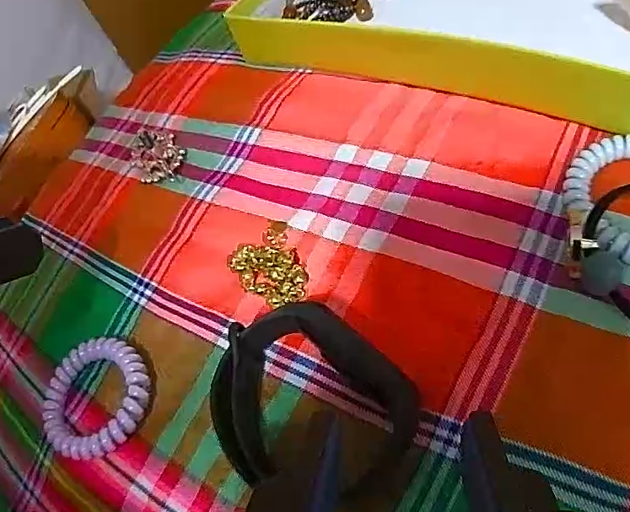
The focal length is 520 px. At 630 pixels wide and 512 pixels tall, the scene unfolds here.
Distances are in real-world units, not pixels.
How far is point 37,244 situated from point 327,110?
135 mm

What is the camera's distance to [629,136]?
157 mm

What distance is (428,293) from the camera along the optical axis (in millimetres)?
161

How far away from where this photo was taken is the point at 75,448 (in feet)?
0.560

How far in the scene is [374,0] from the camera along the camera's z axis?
26.7cm

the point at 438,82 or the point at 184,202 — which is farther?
the point at 184,202

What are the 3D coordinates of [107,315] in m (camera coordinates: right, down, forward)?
(-0.090, 0.024, 0.211)

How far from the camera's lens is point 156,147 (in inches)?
10.37

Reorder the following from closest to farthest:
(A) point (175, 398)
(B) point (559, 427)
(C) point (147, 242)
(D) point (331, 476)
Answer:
(D) point (331, 476), (B) point (559, 427), (A) point (175, 398), (C) point (147, 242)

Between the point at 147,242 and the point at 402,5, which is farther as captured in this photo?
the point at 402,5

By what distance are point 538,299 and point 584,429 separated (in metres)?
0.043

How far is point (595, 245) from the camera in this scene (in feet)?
0.444

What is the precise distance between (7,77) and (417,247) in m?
1.128

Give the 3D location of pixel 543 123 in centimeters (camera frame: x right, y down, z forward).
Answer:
(8.6, -5.3, 18.2)

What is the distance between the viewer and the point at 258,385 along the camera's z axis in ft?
0.530

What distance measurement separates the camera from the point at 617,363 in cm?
12.6

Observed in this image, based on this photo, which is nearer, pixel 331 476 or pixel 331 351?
pixel 331 476

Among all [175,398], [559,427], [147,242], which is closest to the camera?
[559,427]

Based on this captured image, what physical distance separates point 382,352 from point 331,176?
3.11 inches

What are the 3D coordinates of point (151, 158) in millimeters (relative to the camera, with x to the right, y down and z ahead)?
(-86, -51, 260)

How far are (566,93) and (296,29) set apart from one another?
0.125 metres

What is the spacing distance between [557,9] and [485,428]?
21.2cm

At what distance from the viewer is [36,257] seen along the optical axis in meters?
0.179
